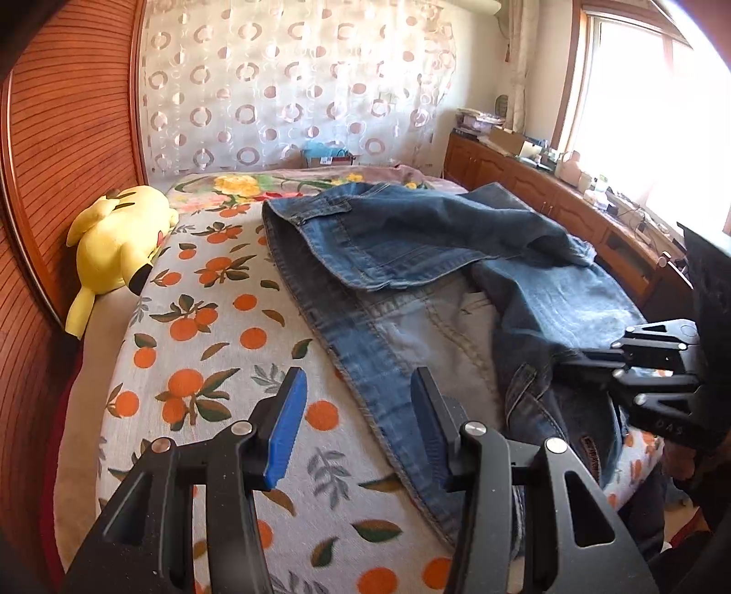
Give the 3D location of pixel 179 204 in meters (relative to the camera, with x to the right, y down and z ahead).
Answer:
(-0.641, -0.365, 0.814)

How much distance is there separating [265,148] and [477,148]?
1501 millimetres

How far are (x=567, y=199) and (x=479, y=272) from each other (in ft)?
4.665

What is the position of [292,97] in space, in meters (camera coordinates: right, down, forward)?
(-0.439, -1.405, 1.479)

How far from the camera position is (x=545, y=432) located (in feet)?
0.471

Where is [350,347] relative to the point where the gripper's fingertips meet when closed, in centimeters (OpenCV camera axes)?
(-0.5, -0.4, 6.9)

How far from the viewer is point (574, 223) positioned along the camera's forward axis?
1.101m

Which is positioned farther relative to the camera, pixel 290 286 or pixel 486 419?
pixel 290 286

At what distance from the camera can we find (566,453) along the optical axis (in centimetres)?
6.4

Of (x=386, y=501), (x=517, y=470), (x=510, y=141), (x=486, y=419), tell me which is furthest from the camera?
(x=510, y=141)

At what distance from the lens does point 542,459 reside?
0.219ft

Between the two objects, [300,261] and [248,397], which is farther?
[300,261]

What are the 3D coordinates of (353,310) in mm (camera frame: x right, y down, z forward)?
(-3, 4, 224)

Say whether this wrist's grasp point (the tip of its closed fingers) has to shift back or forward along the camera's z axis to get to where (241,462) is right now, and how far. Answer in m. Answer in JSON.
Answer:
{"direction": "back", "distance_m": 0.069}

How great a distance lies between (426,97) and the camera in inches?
63.40

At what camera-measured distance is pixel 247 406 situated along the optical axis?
159 millimetres

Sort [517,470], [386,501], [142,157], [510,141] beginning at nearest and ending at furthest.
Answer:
[517,470] < [386,501] < [142,157] < [510,141]

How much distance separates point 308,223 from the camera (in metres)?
0.272

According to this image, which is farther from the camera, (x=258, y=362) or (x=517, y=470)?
(x=258, y=362)

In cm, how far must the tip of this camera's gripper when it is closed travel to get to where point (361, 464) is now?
5.9

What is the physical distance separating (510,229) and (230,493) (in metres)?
0.341

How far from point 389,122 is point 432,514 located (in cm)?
217.7

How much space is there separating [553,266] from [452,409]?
306 millimetres

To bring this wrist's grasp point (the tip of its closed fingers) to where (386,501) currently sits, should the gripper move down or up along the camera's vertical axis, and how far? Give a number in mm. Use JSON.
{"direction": "down", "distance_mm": 75}

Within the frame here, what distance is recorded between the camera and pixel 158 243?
0.549 metres

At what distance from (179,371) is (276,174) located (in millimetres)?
1203

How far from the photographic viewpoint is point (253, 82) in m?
1.320
